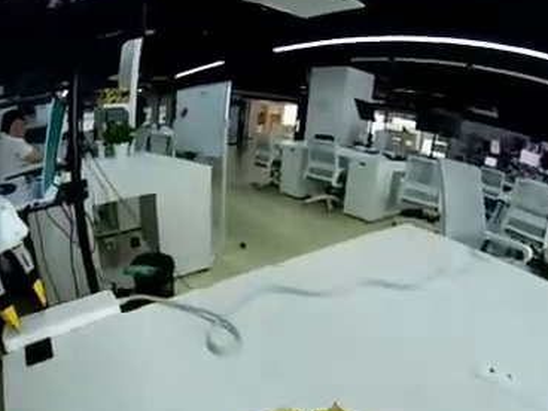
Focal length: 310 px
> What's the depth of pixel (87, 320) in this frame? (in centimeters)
That's 41.7 cm.
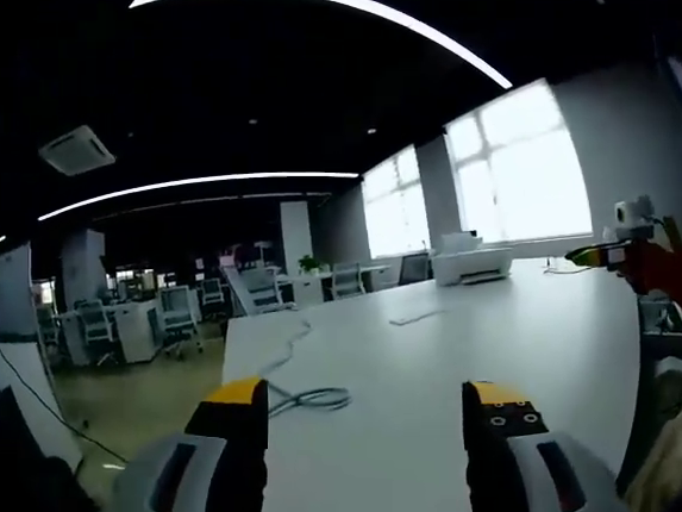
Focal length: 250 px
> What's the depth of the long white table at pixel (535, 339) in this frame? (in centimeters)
That's 33.3 cm.
